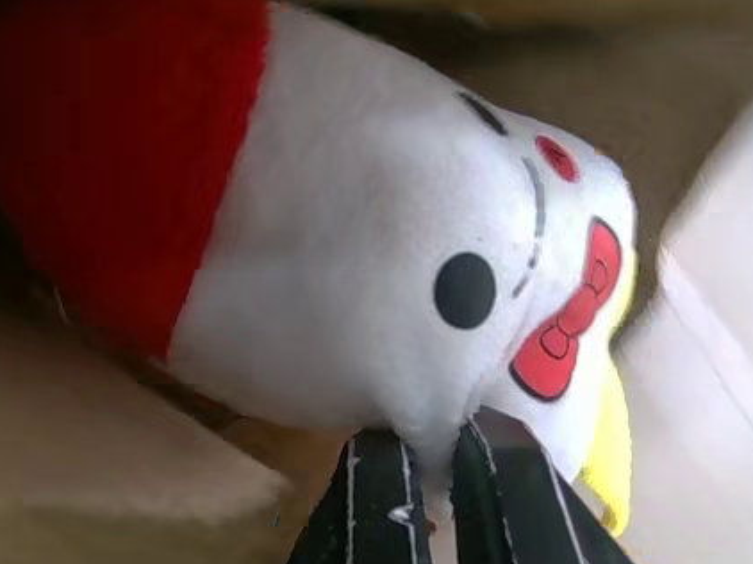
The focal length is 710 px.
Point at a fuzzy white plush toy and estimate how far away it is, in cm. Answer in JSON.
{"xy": [330, 266], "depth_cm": 8.1}
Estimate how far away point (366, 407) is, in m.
0.088
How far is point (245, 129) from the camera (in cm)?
8.4
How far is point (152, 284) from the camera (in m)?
0.090
